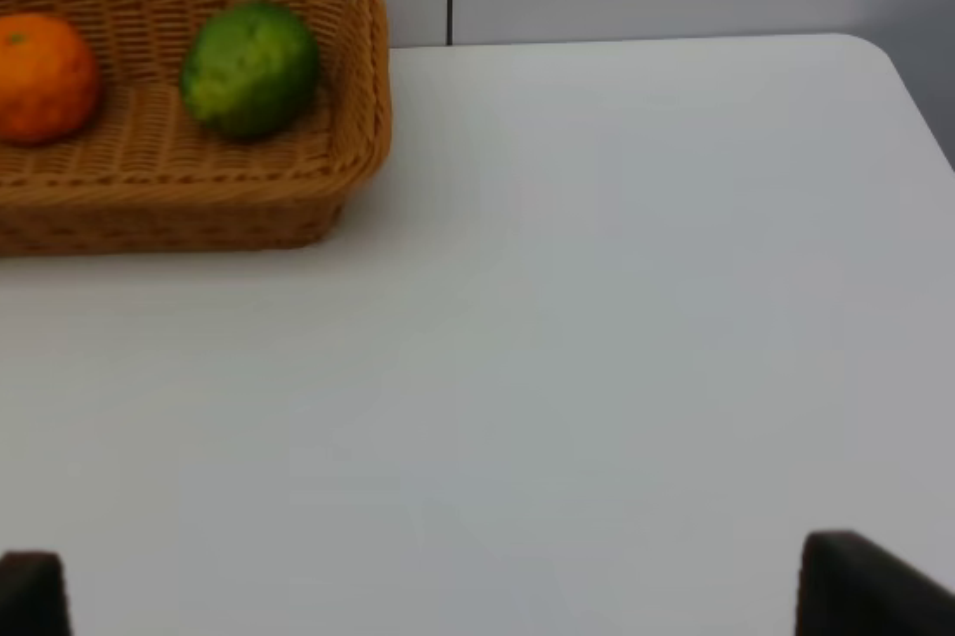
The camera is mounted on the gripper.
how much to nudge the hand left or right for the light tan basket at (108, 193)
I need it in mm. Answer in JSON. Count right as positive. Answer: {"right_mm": -136}
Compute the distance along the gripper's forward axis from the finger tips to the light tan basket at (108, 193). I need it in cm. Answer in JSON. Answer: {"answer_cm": 37.0}
